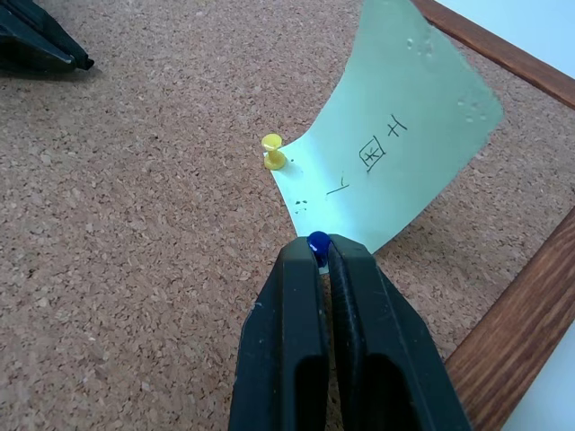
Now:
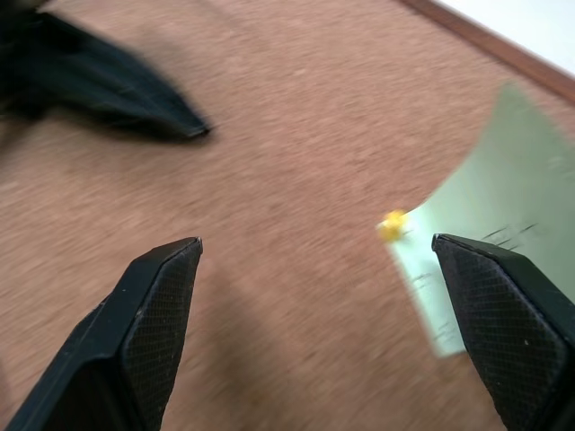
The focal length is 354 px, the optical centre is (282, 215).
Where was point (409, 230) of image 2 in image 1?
[290, 160]
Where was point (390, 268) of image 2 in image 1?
[267, 196]
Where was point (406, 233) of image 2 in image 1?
[287, 164]
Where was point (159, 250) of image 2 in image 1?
on the gripper
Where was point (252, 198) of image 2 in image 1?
[130, 132]
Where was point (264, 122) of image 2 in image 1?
[152, 60]
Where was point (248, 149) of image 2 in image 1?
[131, 85]
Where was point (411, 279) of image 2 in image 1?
[287, 206]
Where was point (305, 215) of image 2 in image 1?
[184, 148]
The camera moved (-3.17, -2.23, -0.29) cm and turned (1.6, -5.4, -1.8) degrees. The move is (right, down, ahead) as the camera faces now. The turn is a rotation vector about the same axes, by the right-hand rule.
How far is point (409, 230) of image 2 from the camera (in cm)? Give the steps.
Match in image 1: (290, 160)
Lens distortion: small
Without the rotation = (290, 160) rotated by (-1.6, 5.4, 1.8) degrees = (325, 171)
Parallax in x = 325 - 409 = -84 px
Pixels from centre = 325 - 282 = 43 px
Depth = (focal length · move right - pixels from centre · move ahead) / parallax = (354 · (-3.17) - 43 · (-0.29)) / (-84) = (-1122.18 - (-12.47)) / (-84) = -1109.71 / (-84) = 13.2 cm
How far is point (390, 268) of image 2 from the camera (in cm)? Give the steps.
Match in image 1: (267, 196)
Lens distortion: small
Without the rotation = (267, 196) rotated by (-1.6, 5.4, 1.8) degrees = (301, 206)
Parallax in x = 301 - 390 = -89 px
Pixels from centre = 301 - 282 = 19 px
Depth = (focal length · move right - pixels from centre · move ahead) / parallax = (354 · (-3.17) - 19 · (-0.29)) / (-89) = (-1122.18 - (-5.51)) / (-89) = -1116.67 / (-89) = 12.5 cm
